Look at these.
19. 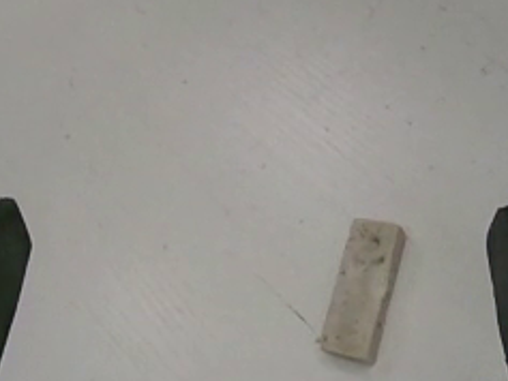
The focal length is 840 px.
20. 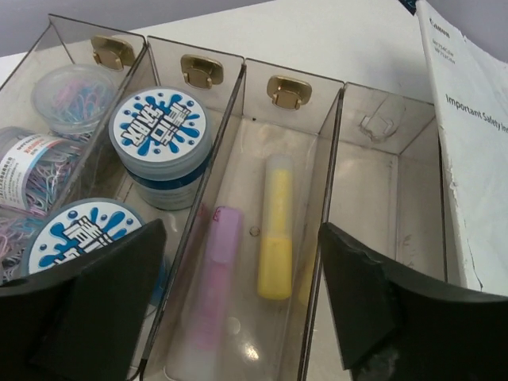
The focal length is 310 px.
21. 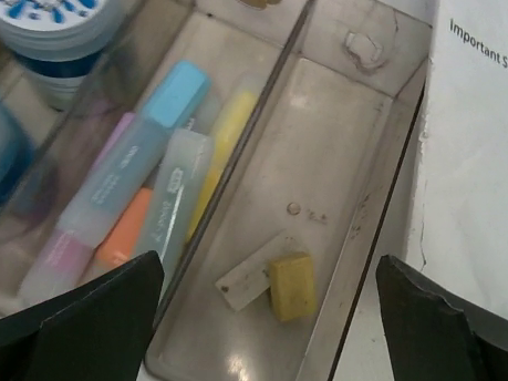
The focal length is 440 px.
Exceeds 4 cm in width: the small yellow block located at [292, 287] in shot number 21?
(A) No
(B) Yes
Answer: (A)
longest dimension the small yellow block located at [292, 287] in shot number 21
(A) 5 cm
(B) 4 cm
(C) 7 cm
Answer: (B)
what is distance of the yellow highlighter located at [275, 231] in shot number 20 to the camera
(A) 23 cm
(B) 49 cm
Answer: (A)
